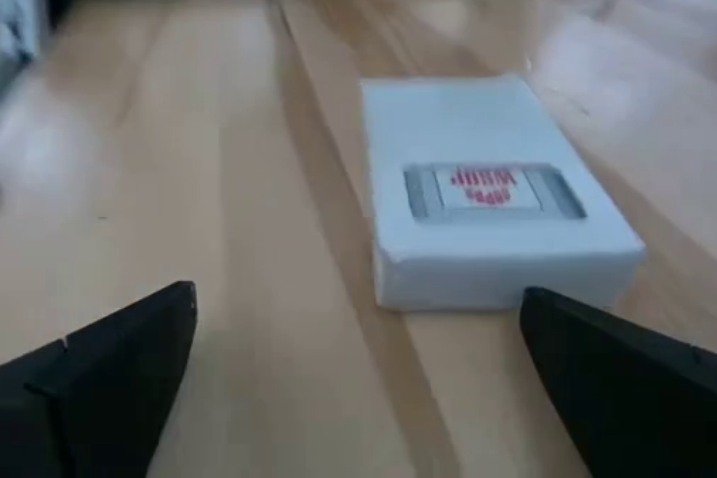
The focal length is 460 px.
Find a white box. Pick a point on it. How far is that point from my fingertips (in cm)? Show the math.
Where the fingertips would meet: pixel (362, 304), depth ~ 10.9 cm
White box: pixel (473, 248), depth ~ 10.6 cm
Forward = object depth - fingertip depth = 10.6 - 10.9 = -0.3 cm
Right of the fingertips ~ 2.5 cm
Down from the fingertips ~ -1.3 cm
Distance = sqrt(forward**2 + right**2 + down**2) = sqrt((-0.3)**2 + 2.5**2 + (-1.3)**2) = 2.8 cm
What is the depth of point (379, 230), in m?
0.111
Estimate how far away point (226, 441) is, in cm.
9.5
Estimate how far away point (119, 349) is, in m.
0.074
